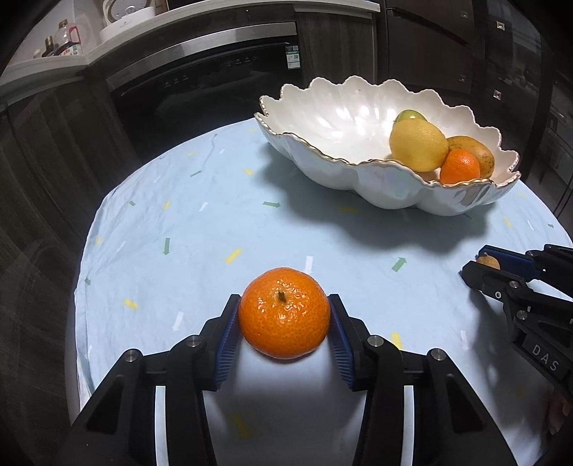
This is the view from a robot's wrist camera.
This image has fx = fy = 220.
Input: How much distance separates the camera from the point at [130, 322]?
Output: roughly 12.6 cm
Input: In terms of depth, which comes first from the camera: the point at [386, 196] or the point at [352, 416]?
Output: the point at [352, 416]
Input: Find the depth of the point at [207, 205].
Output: roughly 19.9 cm
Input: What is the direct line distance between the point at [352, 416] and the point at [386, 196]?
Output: roughly 12.7 cm
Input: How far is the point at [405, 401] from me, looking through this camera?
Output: roughly 8.1 cm
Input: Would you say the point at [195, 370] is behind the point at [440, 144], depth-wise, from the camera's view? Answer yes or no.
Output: no
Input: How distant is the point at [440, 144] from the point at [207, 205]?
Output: roughly 22.6 cm
